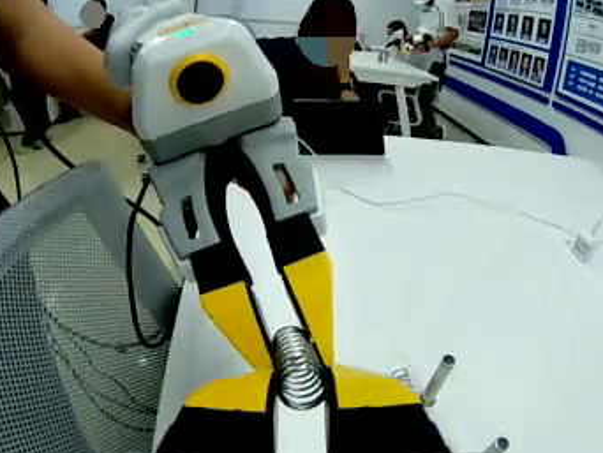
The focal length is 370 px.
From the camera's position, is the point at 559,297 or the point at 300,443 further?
the point at 559,297

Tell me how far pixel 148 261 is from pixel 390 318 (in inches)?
9.93

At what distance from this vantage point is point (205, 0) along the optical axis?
386.6cm

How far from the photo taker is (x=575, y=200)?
2.225 ft

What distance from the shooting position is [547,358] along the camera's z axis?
316 millimetres

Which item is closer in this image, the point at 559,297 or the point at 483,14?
the point at 559,297

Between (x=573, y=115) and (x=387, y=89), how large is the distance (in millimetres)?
1475

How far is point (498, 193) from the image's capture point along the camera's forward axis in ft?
2.170

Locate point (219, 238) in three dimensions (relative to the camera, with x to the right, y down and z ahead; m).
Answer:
(-0.039, 0.006, 0.173)

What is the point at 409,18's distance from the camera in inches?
162.77

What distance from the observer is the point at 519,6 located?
8.229 feet

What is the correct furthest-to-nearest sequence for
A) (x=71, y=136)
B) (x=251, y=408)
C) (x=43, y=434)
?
(x=71, y=136) > (x=43, y=434) > (x=251, y=408)

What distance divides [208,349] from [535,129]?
323.0 centimetres

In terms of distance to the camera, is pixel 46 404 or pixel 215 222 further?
pixel 46 404

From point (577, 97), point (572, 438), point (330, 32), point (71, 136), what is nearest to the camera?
point (572, 438)

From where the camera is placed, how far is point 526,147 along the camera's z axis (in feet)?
9.140

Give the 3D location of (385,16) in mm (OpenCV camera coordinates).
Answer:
(1077, -2665, 4118)

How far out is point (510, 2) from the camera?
8.619 ft

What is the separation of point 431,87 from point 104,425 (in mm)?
2673

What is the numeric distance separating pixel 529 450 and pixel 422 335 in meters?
0.164

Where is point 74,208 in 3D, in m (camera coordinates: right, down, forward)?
(-0.191, -0.011, 0.272)

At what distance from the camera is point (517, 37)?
8.695 ft

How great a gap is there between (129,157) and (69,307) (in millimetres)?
2619
